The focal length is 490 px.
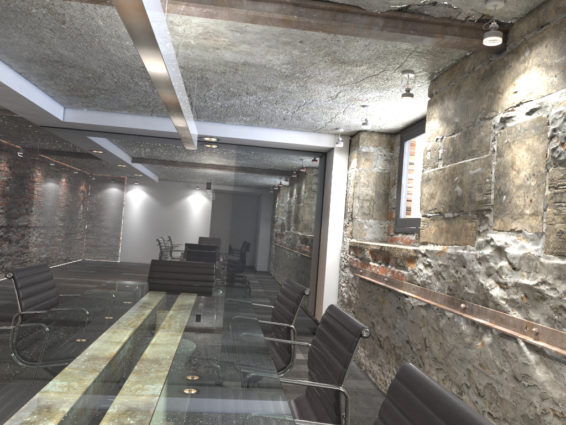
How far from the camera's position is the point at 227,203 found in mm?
5328

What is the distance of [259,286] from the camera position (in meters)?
5.32

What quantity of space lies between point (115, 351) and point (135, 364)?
15cm

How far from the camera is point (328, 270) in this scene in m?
5.03

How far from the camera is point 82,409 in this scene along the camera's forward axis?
3.52ft

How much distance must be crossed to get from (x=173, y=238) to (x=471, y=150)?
352 cm

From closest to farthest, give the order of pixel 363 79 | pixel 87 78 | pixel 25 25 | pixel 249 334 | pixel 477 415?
1. pixel 477 415
2. pixel 249 334
3. pixel 25 25
4. pixel 363 79
5. pixel 87 78

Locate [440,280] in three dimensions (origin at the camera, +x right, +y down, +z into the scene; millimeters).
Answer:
(882, 382, 2740)

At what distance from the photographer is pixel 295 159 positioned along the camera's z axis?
17.7 ft

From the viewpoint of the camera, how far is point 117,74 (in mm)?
3521

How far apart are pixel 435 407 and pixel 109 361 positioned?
943mm

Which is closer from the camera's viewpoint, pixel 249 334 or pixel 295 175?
pixel 249 334

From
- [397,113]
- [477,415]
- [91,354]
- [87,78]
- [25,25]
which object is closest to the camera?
[477,415]

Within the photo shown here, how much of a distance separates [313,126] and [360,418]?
274cm

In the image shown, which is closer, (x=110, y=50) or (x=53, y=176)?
(x=110, y=50)

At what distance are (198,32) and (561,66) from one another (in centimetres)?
175

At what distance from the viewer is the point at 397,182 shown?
4.64 metres

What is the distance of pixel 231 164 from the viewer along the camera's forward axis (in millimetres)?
5344

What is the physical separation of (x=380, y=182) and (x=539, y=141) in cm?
280

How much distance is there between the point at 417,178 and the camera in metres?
4.22

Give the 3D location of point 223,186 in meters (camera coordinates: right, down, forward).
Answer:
(-0.65, -0.28, 5.33)

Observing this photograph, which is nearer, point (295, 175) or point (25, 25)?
point (25, 25)

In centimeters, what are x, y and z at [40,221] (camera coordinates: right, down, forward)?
(-252, 9, 509)
